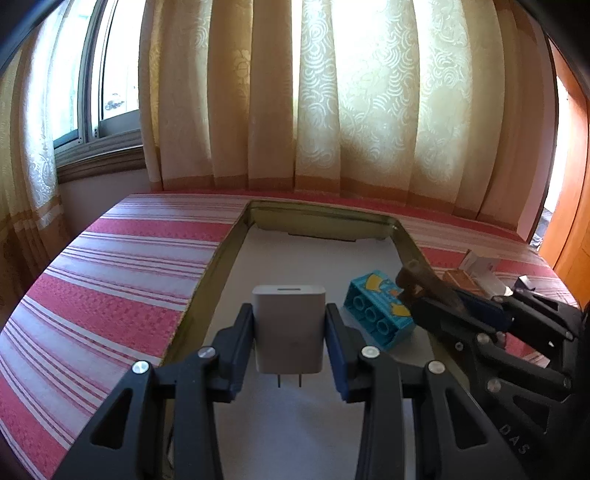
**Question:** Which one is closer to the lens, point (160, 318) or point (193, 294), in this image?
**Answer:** point (193, 294)

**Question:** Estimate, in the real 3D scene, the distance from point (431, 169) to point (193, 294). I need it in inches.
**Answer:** 20.2 inches

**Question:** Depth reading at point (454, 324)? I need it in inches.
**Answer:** 3.4 inches

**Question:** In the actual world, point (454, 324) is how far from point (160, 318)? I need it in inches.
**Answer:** 8.8 inches

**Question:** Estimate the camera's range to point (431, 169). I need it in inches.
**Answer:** 16.0 inches

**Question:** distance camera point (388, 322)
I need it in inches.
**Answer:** 6.1 inches

